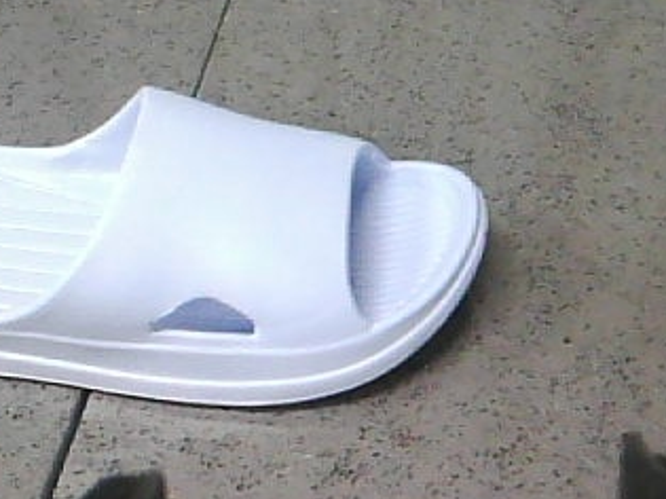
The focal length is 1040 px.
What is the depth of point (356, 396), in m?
0.34
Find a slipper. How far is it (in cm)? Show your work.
Position in the image: (197, 252)
Edge pixels: (101, 388), (146, 89)
Size in the image = sqrt((146 - 101)^2 + (388 - 89)^2) = 302 px
Real size: about 9.9 cm
Depth = focal length * real size / size in the image = 1040 * 9.9 / 302 = 34.1 cm
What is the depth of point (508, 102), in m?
0.45
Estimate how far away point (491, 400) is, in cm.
33.7
